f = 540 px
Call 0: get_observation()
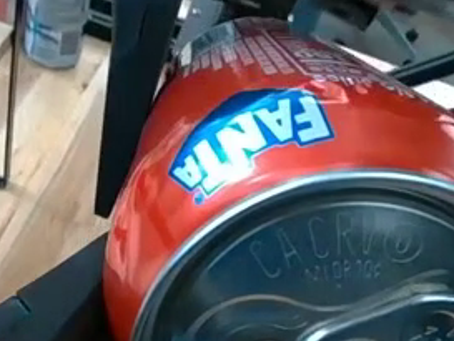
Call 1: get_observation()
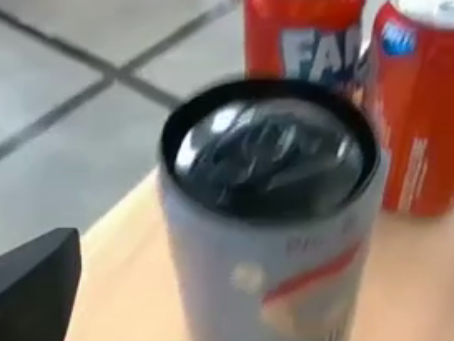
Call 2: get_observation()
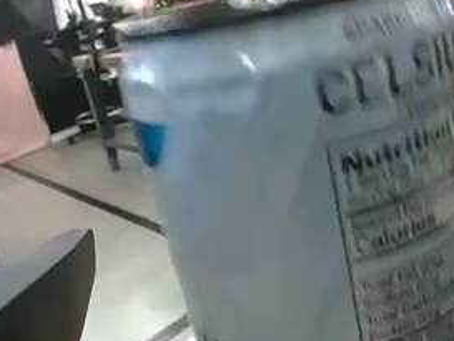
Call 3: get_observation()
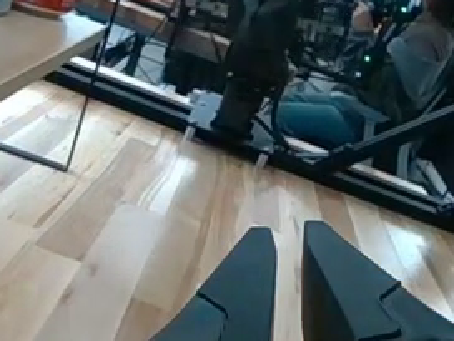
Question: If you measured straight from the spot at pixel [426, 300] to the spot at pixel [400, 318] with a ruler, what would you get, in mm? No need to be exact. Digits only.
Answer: 540

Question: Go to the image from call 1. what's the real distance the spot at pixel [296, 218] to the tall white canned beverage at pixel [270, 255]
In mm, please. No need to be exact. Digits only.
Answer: 10

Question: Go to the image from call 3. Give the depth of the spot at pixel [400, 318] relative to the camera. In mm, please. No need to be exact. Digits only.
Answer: 67

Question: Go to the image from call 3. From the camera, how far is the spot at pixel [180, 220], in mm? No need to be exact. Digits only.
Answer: 528

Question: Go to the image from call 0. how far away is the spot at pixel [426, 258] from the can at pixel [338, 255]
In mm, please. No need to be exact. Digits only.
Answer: 11

